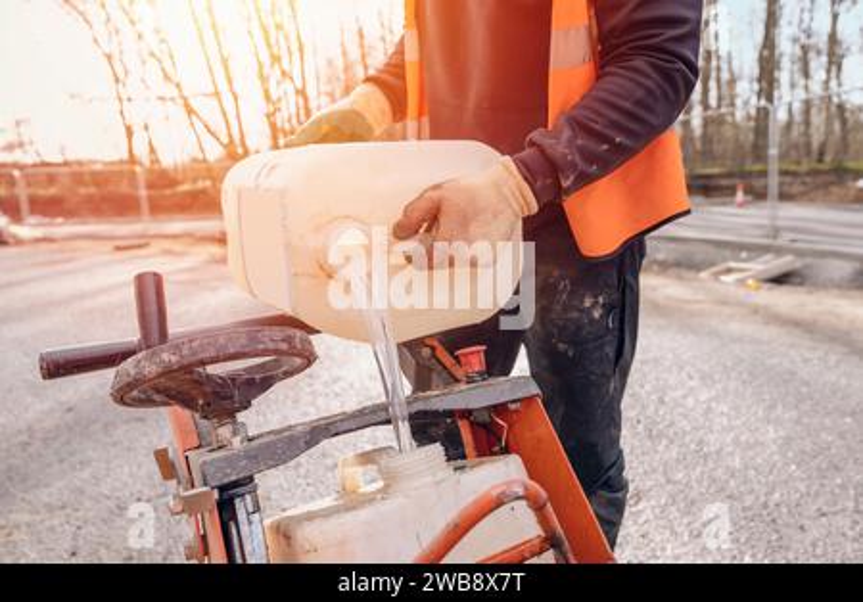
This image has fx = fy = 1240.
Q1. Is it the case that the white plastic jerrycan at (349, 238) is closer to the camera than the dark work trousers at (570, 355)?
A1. Yes

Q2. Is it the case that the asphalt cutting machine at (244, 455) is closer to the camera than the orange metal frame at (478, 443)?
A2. Yes

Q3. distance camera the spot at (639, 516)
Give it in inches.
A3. I'd say 114.0 inches.

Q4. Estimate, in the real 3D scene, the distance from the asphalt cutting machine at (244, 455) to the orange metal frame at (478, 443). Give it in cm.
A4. It's about 40.4 centimeters.

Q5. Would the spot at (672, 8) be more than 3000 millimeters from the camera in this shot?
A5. No

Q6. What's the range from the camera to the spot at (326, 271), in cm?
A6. Approximately 166.1 centimeters.

